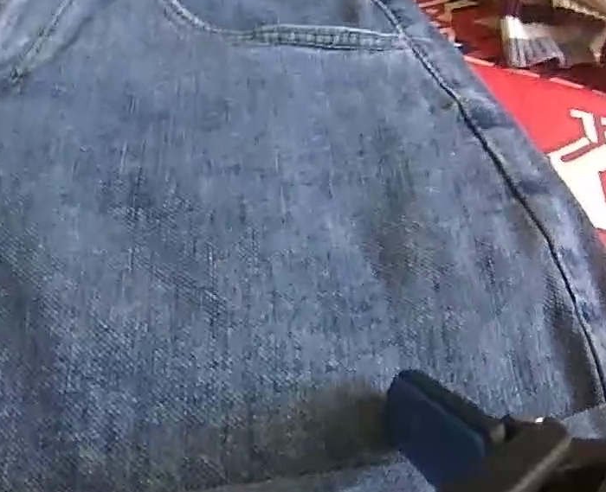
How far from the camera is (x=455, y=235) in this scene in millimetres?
194

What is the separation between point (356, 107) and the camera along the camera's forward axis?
231 millimetres

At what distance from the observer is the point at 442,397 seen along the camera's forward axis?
4.74 inches

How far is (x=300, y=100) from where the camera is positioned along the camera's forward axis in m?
0.229

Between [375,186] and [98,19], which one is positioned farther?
[98,19]

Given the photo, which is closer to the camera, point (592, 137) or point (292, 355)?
point (292, 355)

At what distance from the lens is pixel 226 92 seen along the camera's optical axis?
0.227m

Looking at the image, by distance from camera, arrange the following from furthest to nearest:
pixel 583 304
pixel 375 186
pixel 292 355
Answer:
pixel 375 186
pixel 583 304
pixel 292 355

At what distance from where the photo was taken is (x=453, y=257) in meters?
0.189

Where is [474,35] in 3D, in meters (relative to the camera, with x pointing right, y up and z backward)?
(0.088, 0.101, -0.298)

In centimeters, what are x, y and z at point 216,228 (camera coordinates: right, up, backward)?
(-2.5, 0.5, -18.4)

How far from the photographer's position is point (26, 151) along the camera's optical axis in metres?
0.192

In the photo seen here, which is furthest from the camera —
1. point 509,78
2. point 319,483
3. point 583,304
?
point 509,78

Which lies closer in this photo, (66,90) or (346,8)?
(66,90)

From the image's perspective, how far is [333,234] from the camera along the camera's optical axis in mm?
191

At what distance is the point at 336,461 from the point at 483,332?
0.058m

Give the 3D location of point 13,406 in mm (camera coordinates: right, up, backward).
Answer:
(-69, -40, -141)

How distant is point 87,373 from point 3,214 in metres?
0.061

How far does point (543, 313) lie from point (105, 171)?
141 mm

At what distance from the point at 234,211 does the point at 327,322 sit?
0.145 feet

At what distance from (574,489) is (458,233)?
0.397 feet

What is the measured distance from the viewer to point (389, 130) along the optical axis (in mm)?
223

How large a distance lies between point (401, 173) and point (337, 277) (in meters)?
0.049
